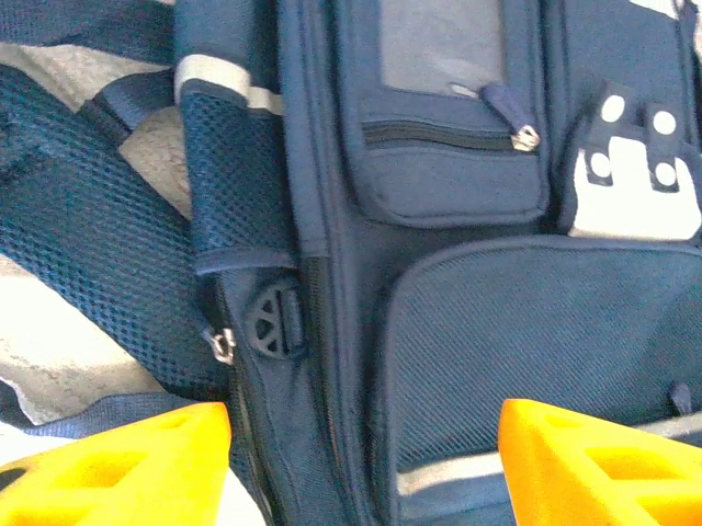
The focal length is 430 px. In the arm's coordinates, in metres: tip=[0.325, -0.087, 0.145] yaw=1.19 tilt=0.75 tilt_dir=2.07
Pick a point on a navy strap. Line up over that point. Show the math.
Navy strap: pixel (127, 27)
Spot straight below the gripper: (252, 374)
Offset right in the image ≈ -0.046 m
Offset up in the image ≈ 0.132 m
Image right, in the arm's axes = (cos(yaw), sin(yaw)) = (cos(1.19), sin(1.19)) = (0.372, 0.928)
Image up, in the arm's axes = (-sin(yaw), cos(yaw)) = (-0.928, 0.372)
Move = offset right × image right + offset up × image up = -0.046 × (0.372, 0.928) + 0.132 × (-0.928, 0.372) = (-0.140, 0.006) m
Target = tip + move = (0.325, -0.087) + (-0.140, 0.006) = (0.185, -0.081) m
Distance to move = √((-0.140)² + 0.006²) = 0.140 m
Already lined up (within 0.02 m)? 0.140 ≥ 0.02, so no
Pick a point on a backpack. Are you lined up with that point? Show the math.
Backpack: pixel (425, 271)
Spot straight below the gripper: (252, 374)
Offset right in the image ≈ 0.064 m
Offset up in the image ≈ 0.040 m
Image right, in the arm's axes = (cos(yaw), sin(yaw)) = (cos(1.19), sin(1.19)) = (0.372, 0.928)
Image up, in the arm's axes = (-sin(yaw), cos(yaw)) = (-0.928, 0.372)
Move = offset right × image right + offset up × image up = 0.064 × (0.372, 0.928) + 0.040 × (-0.928, 0.372) = (-0.013, 0.074) m
Target = tip + move = (0.325, -0.087) + (-0.013, 0.074) = (0.312, -0.013) m
Distance to move = √((-0.013)² + 0.074²) = 0.075 m
Lined up (within 0.02 m)? 0.075 ≥ 0.02, so no
